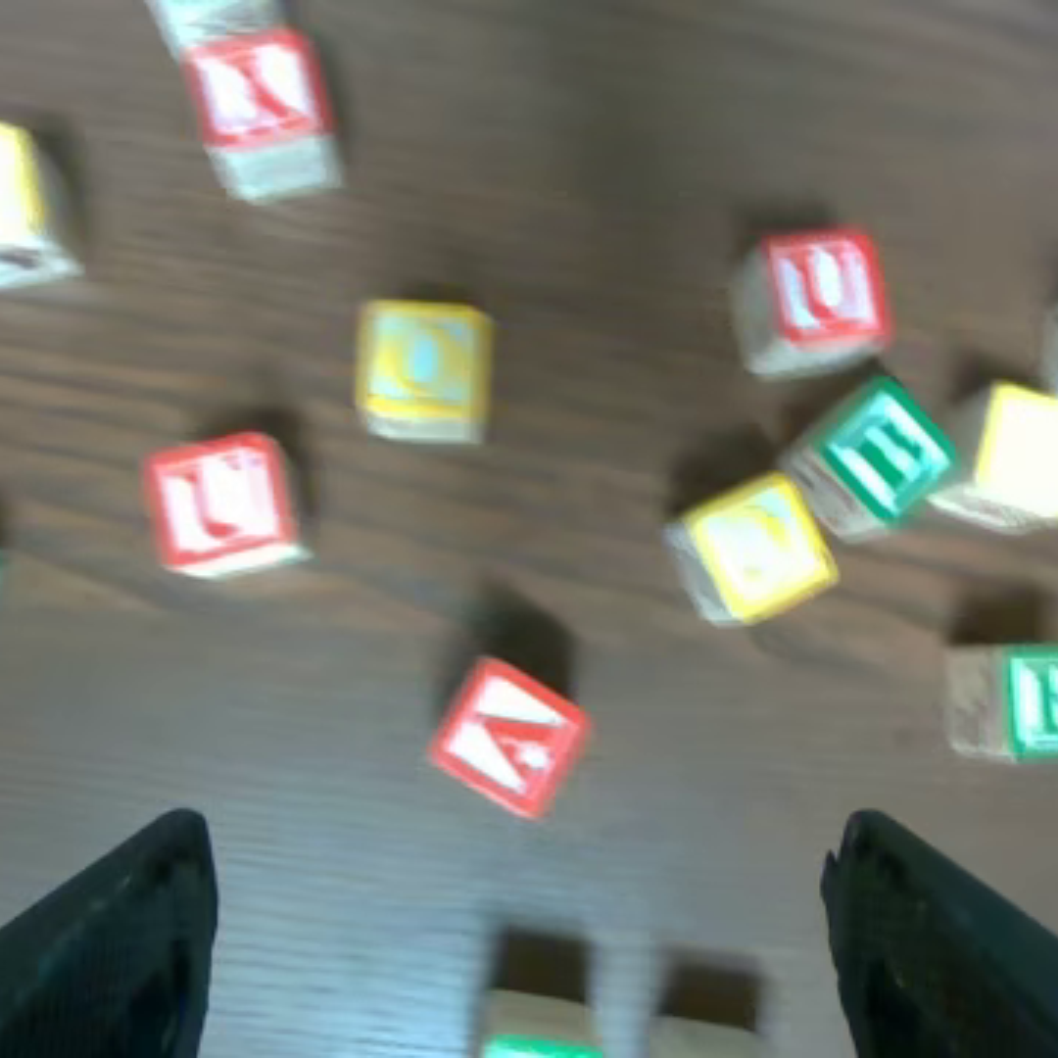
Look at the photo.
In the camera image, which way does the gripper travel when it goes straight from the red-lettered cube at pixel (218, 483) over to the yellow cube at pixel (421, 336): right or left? right
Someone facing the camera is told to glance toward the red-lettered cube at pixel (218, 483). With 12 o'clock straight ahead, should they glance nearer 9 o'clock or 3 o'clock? 3 o'clock
